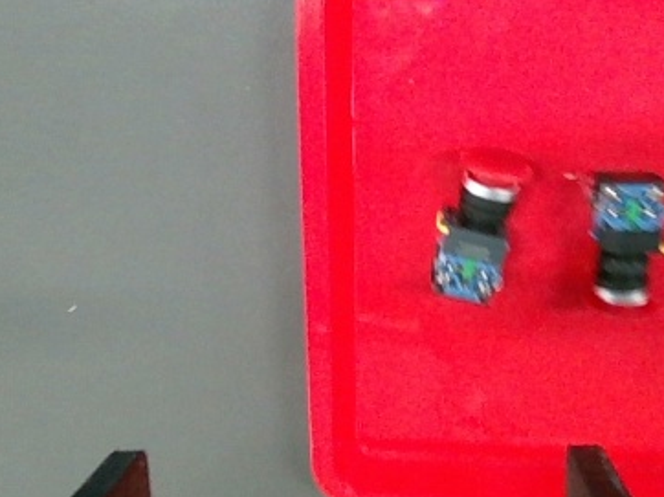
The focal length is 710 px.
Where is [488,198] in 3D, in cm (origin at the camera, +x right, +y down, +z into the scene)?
(7.9, -2.5, 35.3)

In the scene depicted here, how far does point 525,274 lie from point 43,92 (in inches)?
11.12

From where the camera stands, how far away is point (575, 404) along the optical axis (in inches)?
16.50

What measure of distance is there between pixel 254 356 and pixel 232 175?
0.114 m

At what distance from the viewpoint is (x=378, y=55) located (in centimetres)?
36.1

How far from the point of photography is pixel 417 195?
0.386m

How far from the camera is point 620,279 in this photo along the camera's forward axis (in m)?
0.360

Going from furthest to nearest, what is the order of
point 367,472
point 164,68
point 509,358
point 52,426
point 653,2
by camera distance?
point 52,426 → point 367,472 → point 509,358 → point 164,68 → point 653,2

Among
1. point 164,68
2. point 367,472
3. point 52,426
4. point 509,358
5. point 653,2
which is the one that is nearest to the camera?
point 653,2

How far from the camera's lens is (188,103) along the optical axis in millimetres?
388

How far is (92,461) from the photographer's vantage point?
48.5 cm

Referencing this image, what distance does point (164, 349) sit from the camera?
446 mm

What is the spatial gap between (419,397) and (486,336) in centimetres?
5.8

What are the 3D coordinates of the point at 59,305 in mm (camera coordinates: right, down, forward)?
(-162, 34, 446)

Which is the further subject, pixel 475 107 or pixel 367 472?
pixel 367 472

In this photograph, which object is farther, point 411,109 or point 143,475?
point 411,109

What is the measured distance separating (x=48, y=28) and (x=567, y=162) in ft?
0.927

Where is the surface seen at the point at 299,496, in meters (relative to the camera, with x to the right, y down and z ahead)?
(-0.020, 0.162, 0.473)

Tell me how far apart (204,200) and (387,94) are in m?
0.120

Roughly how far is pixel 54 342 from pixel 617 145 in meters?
0.351

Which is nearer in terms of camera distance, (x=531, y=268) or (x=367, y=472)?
(x=531, y=268)

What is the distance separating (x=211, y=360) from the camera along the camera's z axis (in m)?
0.445

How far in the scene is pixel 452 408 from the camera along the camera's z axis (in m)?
0.432
